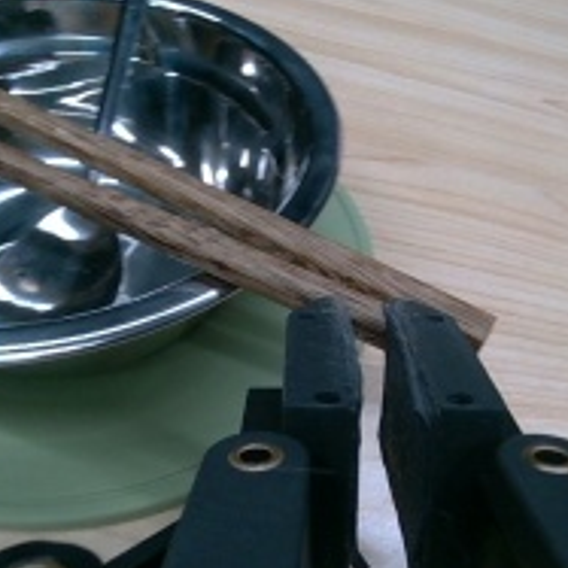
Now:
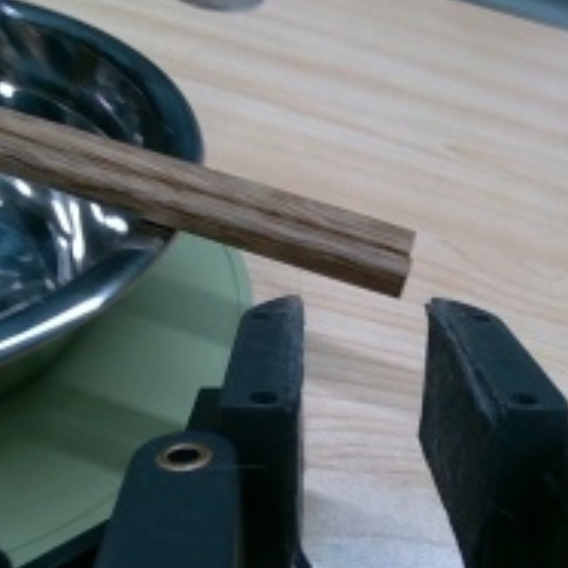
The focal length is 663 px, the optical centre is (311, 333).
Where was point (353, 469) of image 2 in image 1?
hidden
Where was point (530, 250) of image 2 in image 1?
out of view
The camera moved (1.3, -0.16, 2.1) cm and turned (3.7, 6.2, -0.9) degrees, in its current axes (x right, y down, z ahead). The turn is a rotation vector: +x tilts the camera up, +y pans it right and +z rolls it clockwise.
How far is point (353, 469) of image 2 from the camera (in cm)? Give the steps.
Match in image 1: hidden, so can't triangulate
Depth ≈ 15.1 cm
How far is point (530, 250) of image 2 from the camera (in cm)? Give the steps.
Match in image 1: out of view, so can't triangulate
Depth ≈ 22.1 cm
